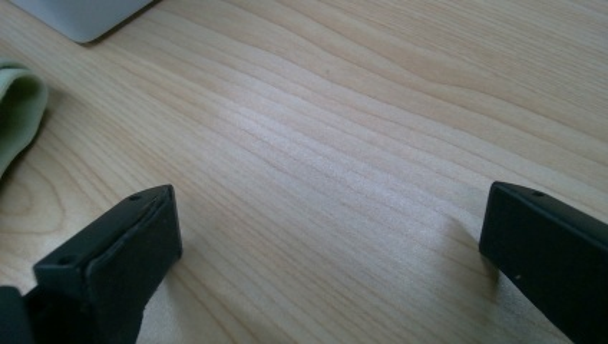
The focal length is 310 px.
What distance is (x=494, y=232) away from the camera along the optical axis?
0.260ft

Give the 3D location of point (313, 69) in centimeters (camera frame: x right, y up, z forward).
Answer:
(0.4, 4.2, 12.9)

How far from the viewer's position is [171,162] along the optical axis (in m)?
0.11

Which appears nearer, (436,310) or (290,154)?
(436,310)

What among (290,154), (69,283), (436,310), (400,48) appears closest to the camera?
(69,283)

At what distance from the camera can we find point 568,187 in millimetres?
106

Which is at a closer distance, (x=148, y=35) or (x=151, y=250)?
(x=151, y=250)

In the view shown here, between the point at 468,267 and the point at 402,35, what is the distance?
0.10 meters

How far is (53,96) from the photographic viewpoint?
0.404 ft

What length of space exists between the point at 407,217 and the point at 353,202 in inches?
0.71

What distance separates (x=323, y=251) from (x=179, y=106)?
0.255 ft

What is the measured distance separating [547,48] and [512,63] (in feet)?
0.07

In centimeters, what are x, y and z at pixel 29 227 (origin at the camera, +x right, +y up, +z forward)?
(-8.8, -1.8, 9.9)

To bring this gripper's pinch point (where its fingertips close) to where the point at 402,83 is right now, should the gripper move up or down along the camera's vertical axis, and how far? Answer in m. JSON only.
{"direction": "up", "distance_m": 0.042}

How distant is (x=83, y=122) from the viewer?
0.385 feet

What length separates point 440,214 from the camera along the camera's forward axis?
0.332 ft

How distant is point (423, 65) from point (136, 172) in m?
0.12

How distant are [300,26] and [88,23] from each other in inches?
3.50

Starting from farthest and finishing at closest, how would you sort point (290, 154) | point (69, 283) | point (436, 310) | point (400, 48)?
point (400, 48) > point (290, 154) > point (436, 310) > point (69, 283)

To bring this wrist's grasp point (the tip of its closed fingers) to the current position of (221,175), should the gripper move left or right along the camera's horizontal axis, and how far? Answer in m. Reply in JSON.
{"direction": "left", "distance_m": 0.037}

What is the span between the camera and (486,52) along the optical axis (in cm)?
13.4

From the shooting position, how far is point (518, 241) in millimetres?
72

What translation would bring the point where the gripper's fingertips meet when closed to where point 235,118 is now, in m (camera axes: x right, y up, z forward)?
(-0.034, 0.027, 0.006)

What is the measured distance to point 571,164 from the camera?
0.359 ft

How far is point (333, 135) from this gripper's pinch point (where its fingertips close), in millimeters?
20

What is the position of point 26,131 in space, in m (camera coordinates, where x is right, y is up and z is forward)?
(-0.099, 0.015, 0.111)
